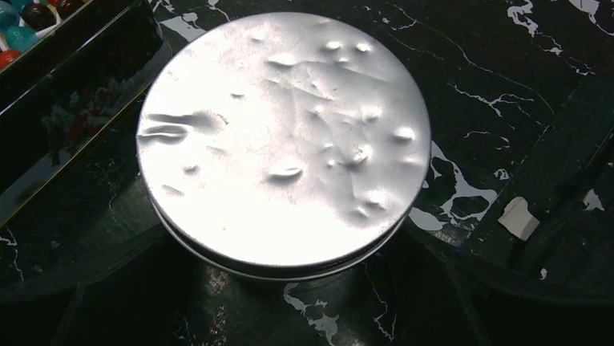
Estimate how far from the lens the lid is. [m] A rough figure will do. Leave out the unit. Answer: 0.09
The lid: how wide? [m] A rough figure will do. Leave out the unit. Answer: 0.08
